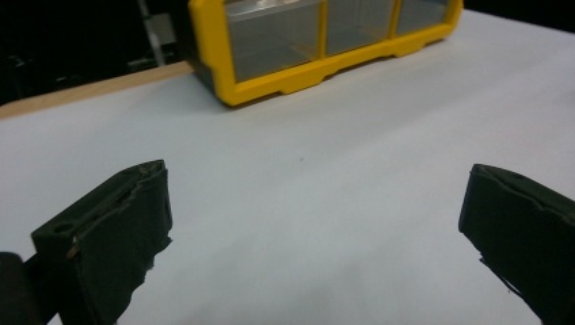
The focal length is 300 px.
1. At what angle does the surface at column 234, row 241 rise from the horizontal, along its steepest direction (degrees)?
0 deg
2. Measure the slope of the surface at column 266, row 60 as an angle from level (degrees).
90 deg
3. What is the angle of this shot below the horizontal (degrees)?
43 deg
